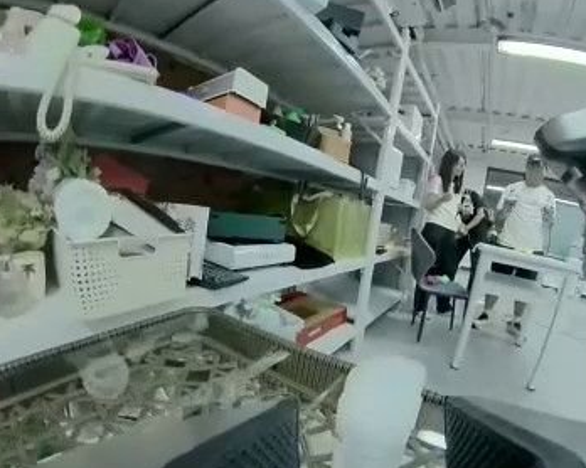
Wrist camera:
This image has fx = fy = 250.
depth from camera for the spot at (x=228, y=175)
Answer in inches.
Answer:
Looks like 52.8in.
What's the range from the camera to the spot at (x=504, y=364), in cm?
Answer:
Looks like 112.6cm.
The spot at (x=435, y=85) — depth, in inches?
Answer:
The depth is 113.1in.
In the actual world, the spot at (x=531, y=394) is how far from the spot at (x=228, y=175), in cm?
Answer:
203.7cm or so.
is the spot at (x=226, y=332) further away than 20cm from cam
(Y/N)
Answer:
Y
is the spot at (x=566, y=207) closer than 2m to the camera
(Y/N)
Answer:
N
